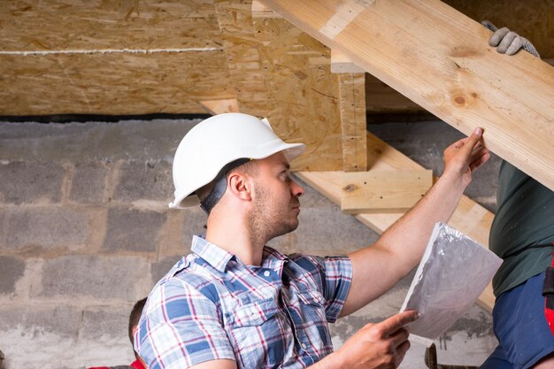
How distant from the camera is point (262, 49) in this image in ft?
10.1

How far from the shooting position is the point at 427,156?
3932mm

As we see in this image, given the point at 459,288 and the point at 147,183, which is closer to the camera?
the point at 459,288

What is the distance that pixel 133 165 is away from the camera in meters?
4.02

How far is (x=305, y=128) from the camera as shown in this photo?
350 centimetres

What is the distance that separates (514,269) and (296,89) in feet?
3.63

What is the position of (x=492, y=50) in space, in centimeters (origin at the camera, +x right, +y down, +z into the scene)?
(57, -35, 224)

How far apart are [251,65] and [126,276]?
1.17 metres

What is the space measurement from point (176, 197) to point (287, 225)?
0.34m

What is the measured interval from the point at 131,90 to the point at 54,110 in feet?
1.54

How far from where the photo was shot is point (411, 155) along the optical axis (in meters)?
3.95

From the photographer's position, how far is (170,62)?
3650mm

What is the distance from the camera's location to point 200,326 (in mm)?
2203

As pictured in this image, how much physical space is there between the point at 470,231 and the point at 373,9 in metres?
1.51

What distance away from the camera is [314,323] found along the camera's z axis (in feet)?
8.04

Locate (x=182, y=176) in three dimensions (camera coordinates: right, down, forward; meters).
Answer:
(-0.28, -0.02, 2.52)

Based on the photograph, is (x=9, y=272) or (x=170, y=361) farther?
(x=9, y=272)

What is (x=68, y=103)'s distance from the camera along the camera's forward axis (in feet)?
13.2

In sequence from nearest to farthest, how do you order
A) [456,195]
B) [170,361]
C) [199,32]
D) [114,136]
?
[170,361] → [456,195] → [199,32] → [114,136]

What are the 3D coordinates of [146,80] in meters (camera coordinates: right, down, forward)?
(-0.58, -0.46, 3.78)

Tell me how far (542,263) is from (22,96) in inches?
100

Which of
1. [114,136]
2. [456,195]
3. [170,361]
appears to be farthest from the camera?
[114,136]

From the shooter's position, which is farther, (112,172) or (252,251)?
(112,172)
